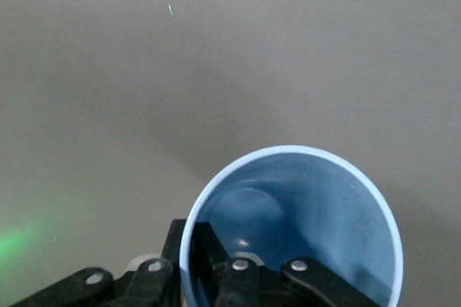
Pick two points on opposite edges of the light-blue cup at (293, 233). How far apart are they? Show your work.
Physical span ~ 8.4 cm
Opposite edges: (181, 247), (395, 222)
Span in pixels = sqrt((395 - 181)**2 + (247 - 222)**2) = 215 px
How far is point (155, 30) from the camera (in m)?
0.333
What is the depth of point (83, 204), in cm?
42.6
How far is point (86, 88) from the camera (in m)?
0.387
